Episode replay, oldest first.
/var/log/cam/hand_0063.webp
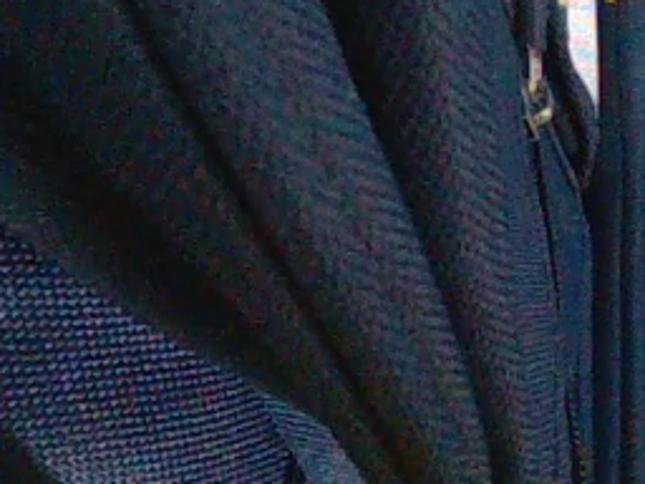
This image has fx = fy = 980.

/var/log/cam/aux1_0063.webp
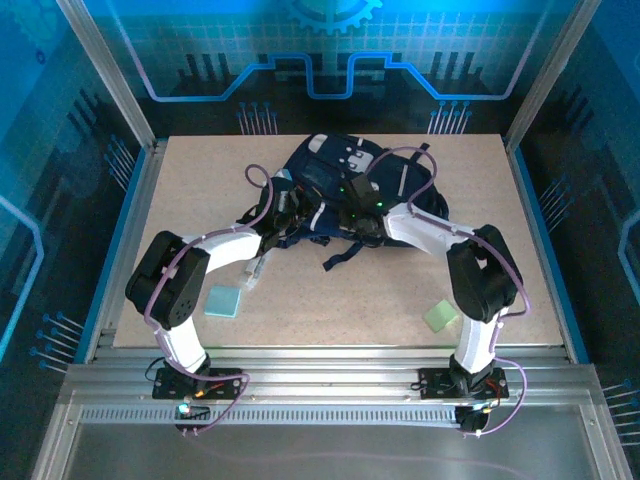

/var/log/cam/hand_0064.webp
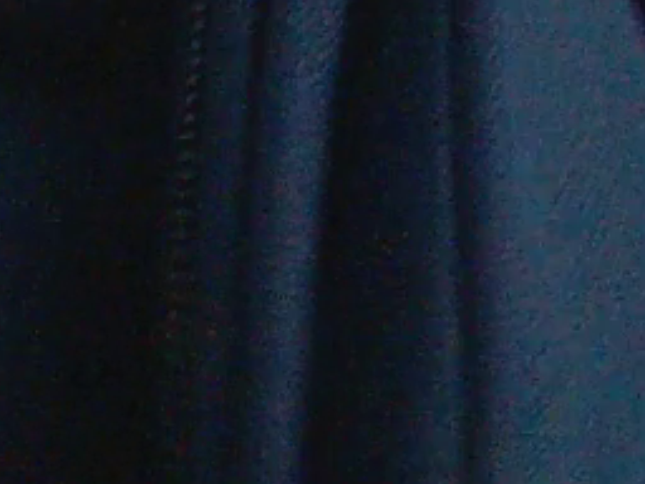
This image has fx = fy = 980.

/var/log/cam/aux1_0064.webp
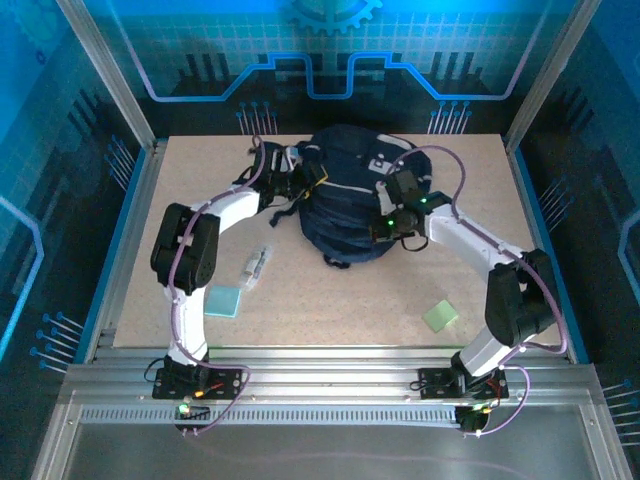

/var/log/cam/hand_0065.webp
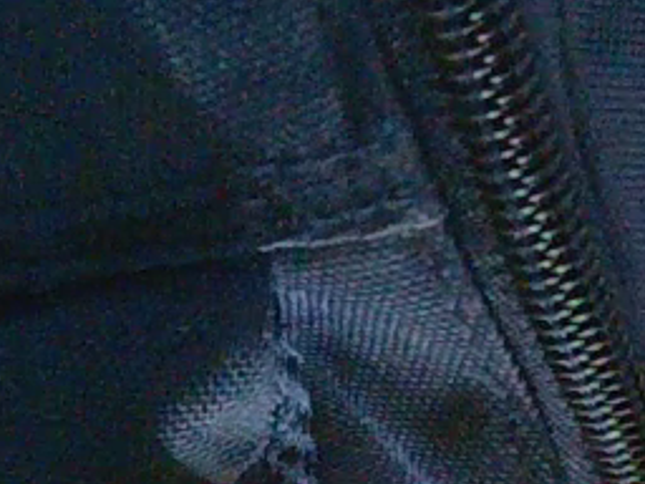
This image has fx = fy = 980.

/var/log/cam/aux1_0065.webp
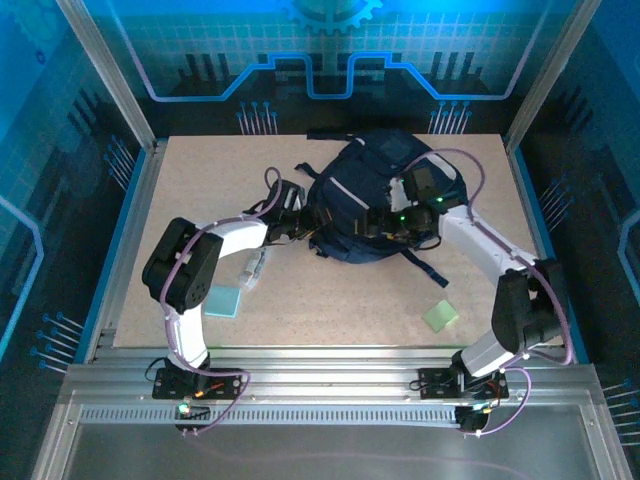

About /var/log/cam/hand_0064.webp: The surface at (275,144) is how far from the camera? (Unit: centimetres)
7.6
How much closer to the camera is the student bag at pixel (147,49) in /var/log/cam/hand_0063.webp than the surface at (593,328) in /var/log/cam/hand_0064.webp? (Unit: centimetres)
2.2
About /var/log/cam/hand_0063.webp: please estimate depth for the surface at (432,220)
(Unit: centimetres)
8.6
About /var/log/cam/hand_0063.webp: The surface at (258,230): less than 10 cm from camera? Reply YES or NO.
YES
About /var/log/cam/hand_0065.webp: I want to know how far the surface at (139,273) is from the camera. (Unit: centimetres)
9.0
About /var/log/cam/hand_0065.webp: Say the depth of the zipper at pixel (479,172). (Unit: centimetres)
8.2
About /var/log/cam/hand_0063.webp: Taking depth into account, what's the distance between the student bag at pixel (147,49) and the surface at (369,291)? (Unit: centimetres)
2.4
